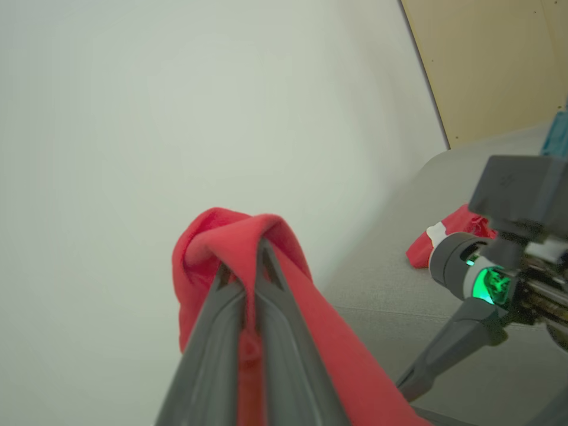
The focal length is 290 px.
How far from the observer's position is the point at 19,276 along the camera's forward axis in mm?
497

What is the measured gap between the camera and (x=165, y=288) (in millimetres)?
686

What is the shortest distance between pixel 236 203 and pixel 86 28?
55.9 cm

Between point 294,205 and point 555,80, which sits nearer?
point 294,205

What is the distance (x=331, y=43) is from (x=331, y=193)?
657 millimetres

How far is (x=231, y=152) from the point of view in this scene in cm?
85.6

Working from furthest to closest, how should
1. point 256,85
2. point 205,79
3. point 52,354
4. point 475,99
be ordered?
1. point 475,99
2. point 256,85
3. point 205,79
4. point 52,354

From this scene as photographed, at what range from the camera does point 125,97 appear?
66.7 centimetres

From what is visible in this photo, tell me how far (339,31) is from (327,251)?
97.0cm

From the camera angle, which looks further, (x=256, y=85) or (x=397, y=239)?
(x=256, y=85)

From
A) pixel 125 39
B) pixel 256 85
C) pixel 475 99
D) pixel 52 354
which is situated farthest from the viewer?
pixel 475 99

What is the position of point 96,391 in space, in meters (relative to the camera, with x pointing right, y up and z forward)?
(-0.405, -0.389, 0.554)

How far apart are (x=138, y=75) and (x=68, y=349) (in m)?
0.658

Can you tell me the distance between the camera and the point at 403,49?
5.613 ft

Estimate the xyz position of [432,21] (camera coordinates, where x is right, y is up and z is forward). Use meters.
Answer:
(0.862, 1.117, 1.756)

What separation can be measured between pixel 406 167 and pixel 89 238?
4.833ft

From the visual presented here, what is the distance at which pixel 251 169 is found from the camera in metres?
0.903

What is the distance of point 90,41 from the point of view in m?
0.623

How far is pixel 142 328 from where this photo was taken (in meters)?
0.636

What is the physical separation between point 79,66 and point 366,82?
46.99 inches

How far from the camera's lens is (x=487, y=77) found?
5.659ft

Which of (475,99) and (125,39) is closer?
(125,39)

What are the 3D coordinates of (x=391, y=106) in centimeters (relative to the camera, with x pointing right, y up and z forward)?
(54.2, 54.2, 153.3)
